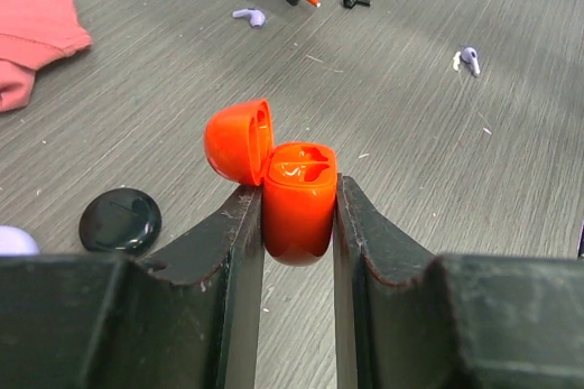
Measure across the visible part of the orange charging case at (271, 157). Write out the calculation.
Real size ≈ 4.8 cm
Edge pixels: (236, 104), (329, 243)
Size in the image = √((329 − 236)² + (243 − 104)²) = 167 px
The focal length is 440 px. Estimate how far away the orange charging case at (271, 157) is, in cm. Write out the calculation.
Distance from the camera = focal length × real size / size in the image = 440 × 4.8 / 167 = 12.6 cm
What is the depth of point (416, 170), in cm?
35.3
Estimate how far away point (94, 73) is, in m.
0.363
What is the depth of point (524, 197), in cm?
35.3
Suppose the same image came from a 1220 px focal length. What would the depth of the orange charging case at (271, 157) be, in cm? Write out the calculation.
Distance from the camera = focal length × real size / size in the image = 1220 × 4.8 / 167 = 35.1 cm
